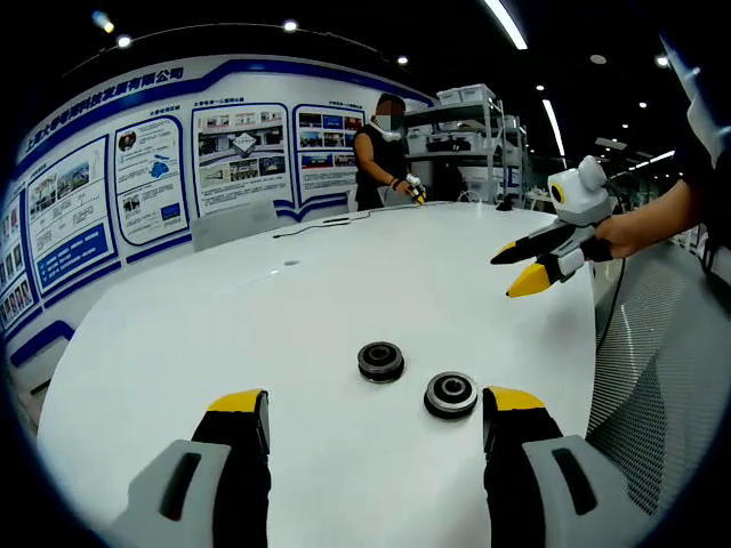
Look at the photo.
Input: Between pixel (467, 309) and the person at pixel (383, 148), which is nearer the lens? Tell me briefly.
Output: Looks like pixel (467, 309).
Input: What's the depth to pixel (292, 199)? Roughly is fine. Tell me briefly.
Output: The camera is 2237 mm from pixel (292, 199).
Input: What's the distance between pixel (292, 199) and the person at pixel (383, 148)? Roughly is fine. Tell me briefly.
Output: 1146 mm
